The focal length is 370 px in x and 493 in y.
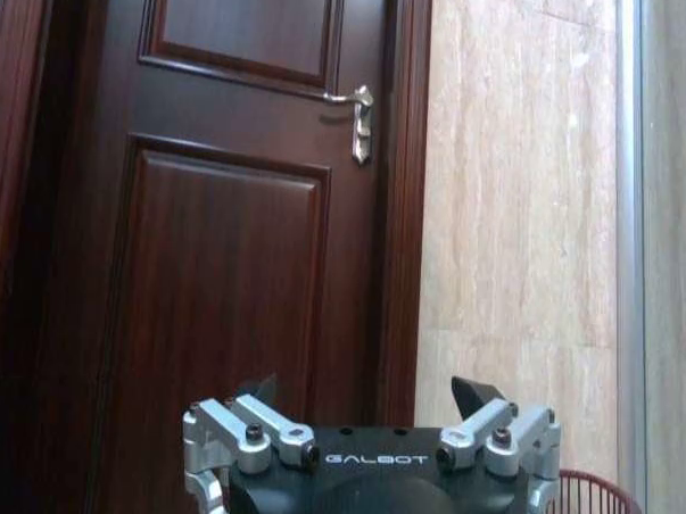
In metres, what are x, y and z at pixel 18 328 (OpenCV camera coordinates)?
(-0.603, 0.100, 0.694)

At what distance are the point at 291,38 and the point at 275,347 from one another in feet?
1.833

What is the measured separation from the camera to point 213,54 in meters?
0.872

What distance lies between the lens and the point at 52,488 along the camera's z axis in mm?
732

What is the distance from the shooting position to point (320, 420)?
82.7 centimetres

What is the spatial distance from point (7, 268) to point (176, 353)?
30.8 centimetres

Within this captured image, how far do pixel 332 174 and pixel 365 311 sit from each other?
256mm

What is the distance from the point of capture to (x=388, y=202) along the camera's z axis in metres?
0.813

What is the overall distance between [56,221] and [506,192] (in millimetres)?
977

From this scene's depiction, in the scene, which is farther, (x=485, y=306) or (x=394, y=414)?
(x=485, y=306)

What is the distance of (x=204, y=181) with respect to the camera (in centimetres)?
84.1

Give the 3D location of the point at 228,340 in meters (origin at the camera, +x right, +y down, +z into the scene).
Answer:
(-0.252, 0.138, 0.817)

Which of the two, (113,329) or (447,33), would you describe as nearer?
(113,329)

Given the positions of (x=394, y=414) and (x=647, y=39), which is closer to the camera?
(x=394, y=414)

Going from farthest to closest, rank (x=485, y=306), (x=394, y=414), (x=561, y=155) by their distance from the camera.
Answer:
(x=561, y=155) > (x=485, y=306) > (x=394, y=414)

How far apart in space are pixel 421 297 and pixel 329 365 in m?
0.238

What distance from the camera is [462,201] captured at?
0.833 m

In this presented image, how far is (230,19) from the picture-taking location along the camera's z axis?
0.888 metres

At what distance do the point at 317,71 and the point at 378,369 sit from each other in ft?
1.812

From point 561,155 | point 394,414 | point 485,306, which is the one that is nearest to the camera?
point 394,414

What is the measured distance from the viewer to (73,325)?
30.10 inches

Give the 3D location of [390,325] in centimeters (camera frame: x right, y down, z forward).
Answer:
(10.0, 10.6, 76.4)

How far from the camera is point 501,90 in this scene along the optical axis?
0.883 meters
